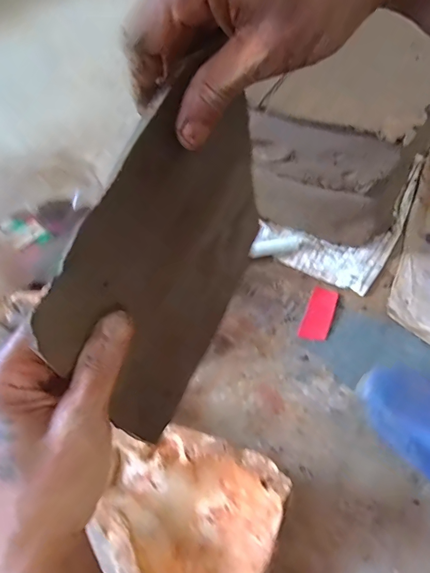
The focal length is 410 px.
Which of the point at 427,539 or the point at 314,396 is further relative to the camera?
the point at 314,396

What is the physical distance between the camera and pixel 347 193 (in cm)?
66.6

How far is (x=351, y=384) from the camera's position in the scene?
63.0cm

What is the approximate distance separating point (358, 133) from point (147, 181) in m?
0.449

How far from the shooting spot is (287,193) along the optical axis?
28.35 inches

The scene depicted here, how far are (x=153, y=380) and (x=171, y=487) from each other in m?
0.284

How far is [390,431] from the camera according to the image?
53.0 cm

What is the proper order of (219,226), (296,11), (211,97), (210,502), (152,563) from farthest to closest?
(210,502), (152,563), (219,226), (211,97), (296,11)

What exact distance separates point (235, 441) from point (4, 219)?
593 millimetres

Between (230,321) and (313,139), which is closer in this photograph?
(313,139)

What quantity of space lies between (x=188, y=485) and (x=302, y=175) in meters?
0.492

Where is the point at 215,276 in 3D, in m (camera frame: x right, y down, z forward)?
(0.000, -0.007, 0.318)

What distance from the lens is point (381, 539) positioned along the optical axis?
50.5 cm

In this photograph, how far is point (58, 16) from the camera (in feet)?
4.409

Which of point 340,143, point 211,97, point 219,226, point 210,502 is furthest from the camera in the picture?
point 340,143

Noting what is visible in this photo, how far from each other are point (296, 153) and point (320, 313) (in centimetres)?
26.4

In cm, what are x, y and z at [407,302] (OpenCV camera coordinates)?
(33.0, 2.7, 70.5)

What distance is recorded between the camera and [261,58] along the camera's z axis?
0.187 metres

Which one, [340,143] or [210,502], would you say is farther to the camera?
[340,143]

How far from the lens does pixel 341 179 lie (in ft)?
2.117

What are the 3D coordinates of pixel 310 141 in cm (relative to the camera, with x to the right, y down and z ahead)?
(14.4, -22.0, 62.1)

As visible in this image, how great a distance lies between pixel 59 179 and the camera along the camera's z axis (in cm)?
80.0

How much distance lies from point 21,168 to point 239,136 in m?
0.645
